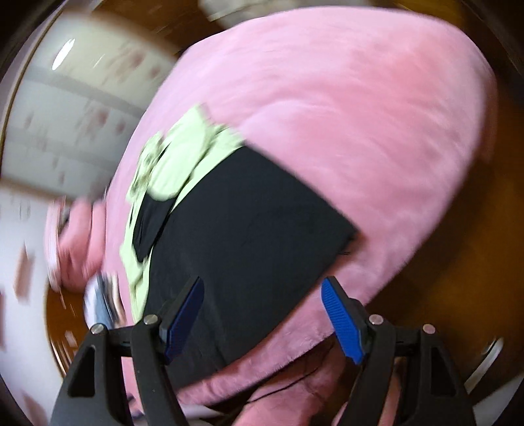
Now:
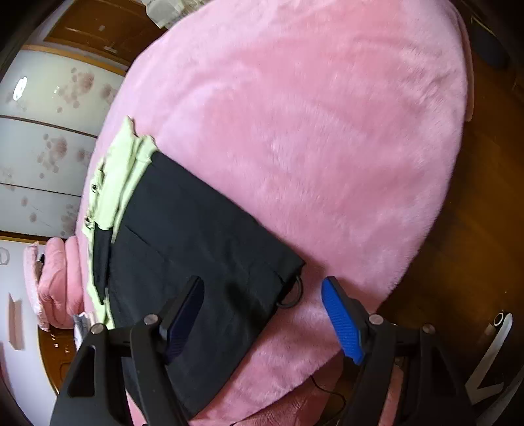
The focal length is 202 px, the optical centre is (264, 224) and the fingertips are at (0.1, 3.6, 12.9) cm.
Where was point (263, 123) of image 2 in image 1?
[339, 145]
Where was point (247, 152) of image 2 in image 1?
[328, 161]
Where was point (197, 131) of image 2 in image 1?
[287, 136]
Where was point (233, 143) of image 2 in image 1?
[317, 153]
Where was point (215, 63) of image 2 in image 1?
[299, 85]
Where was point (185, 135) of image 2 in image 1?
[275, 136]
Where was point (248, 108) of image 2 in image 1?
[329, 131]
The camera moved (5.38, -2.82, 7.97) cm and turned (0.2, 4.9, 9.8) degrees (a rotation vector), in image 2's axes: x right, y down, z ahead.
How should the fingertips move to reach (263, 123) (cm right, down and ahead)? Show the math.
In image 1: (339, 145)
Lens distortion: too large to triangulate
Depth by eye ≈ 13.7 cm
Right of the camera ≈ 0.0 cm
Down from the camera ≈ -7.5 cm
Offset = (right, down, depth) - fingertips = (0.0, -7.5, 13.7) - (0.1, 3.6, 12.9) = (-0.1, -11.1, 0.8) cm
Between the fingers? no
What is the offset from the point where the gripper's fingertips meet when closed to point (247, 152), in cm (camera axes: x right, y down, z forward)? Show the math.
In image 1: (328, 161)
Lens distortion: too large to triangulate
Depth by eye ≈ 14.2 cm
Right of the camera ≈ -1.2 cm
Down from the camera ≈ -5.3 cm
Offset = (right, down, depth) - fingertips = (-1.2, -5.3, 14.2) - (0.1, 3.6, 12.9) = (-1.3, -8.9, 1.3) cm
Between the fingers? no
